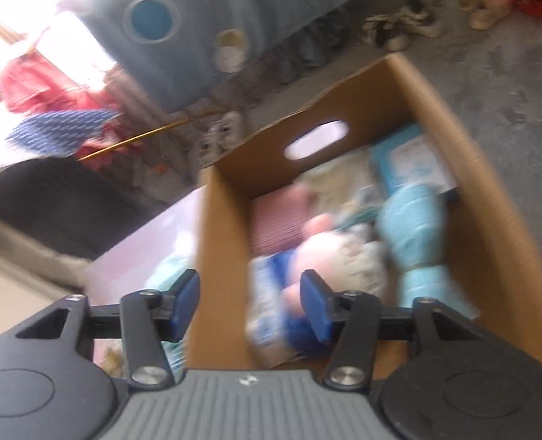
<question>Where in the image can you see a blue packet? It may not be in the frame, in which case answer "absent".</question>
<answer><408, 163></answer>
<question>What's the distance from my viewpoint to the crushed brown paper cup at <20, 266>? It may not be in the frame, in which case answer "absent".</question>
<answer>absent</answer>
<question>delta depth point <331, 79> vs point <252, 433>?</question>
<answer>125.3 cm</answer>
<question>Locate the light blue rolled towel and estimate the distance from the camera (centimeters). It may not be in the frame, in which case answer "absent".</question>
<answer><417, 235>, 27.6 cm</answer>
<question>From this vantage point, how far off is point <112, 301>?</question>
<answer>66.3 cm</answer>
